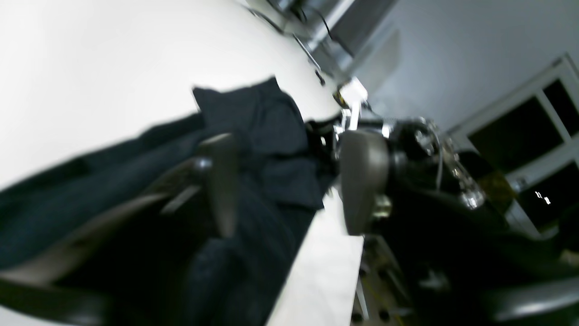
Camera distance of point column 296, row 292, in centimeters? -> 27.1cm or so.
